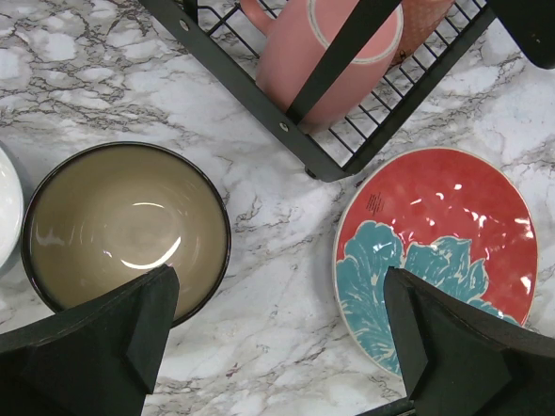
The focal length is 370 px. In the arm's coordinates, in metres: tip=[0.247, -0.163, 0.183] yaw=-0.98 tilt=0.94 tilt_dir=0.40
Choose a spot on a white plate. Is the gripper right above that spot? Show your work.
White plate: at (4, 235)
Spot straight below the gripper: (237, 259)
Error right in the picture ≈ -0.164 m
Error up in the picture ≈ 0.018 m
Picture right, in the arm's axes = (cos(yaw), sin(yaw)) = (cos(-0.98), sin(-0.98)) = (0.557, -0.830)
Picture up, in the arm's axes = (-sin(yaw), cos(yaw)) = (0.830, 0.557)
Move = error right × picture right + error up × picture up = -0.164 × (0.557, -0.830) + 0.018 × (0.830, 0.557) = (-0.076, 0.146) m
Goal = tip + move = (0.247, -0.163) + (-0.076, 0.146) = (0.171, -0.017) m
Distance to move = √((-0.076)² + 0.146²) = 0.165 m
Lined up (within 0.02 m)? 0.165 ≥ 0.02, so no
